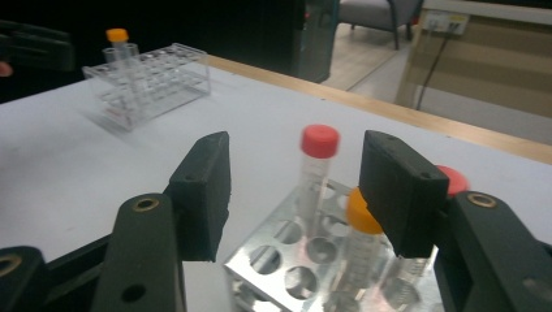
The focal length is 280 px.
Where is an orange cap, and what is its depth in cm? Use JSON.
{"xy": [361, 220], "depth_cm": 11.9}
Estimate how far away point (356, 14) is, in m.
3.142
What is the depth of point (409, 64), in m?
1.443
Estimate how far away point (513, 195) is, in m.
0.312
